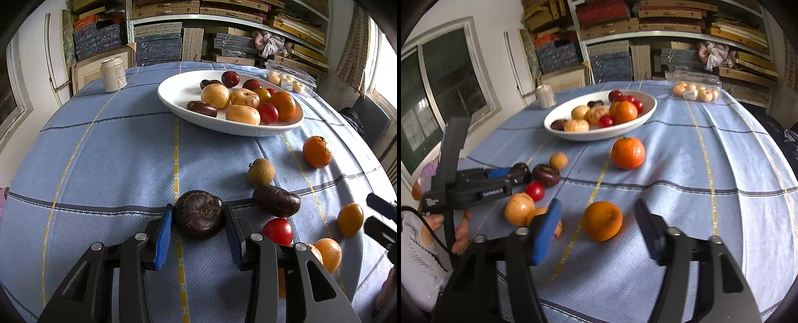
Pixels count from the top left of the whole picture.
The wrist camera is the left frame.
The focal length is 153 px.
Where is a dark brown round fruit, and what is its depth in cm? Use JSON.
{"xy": [199, 214], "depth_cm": 10.5}
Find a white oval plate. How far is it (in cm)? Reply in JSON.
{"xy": [173, 92], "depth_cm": 24.7}
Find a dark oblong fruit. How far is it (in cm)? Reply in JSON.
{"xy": [276, 200], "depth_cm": 10.6}
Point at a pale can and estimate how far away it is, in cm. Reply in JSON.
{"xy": [113, 74], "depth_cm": 27.2}
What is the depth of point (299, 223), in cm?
12.2
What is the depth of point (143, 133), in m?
0.195
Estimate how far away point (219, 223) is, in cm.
10.7
